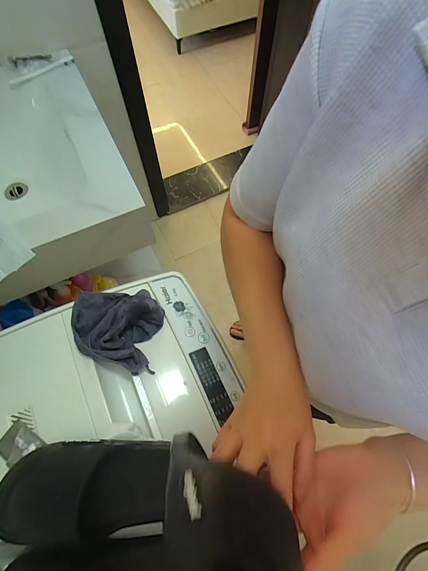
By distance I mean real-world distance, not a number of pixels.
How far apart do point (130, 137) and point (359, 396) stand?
1.244m

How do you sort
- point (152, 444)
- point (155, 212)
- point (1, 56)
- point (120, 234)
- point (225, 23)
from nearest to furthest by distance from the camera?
1. point (152, 444)
2. point (120, 234)
3. point (1, 56)
4. point (155, 212)
5. point (225, 23)

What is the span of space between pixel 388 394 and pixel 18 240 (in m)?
0.651

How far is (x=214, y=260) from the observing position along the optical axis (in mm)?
1693

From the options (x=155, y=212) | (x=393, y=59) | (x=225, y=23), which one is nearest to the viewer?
(x=393, y=59)

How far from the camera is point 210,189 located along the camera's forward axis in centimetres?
176.2

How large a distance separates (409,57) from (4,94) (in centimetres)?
101.0

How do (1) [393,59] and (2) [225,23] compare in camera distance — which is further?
(2) [225,23]

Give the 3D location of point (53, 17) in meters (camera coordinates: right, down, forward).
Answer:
(-0.468, -0.780, 0.860)

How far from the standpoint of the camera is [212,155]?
2293mm

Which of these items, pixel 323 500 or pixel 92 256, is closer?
pixel 323 500

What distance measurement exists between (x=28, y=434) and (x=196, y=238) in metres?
1.316

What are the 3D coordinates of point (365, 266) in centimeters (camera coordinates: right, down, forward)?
(10.8, -1.4, 21.1)

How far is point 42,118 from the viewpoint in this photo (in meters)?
0.724

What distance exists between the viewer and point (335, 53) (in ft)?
0.623

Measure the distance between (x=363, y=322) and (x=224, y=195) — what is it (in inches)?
63.67

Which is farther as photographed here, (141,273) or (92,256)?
(141,273)

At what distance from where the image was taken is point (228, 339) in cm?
147.0

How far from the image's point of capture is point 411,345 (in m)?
0.205

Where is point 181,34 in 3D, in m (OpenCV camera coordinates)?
(-0.238, -1.815, 2.140)

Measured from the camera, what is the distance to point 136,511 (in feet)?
1.309

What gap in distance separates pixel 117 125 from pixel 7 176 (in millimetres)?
485

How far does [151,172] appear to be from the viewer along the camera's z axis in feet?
4.659
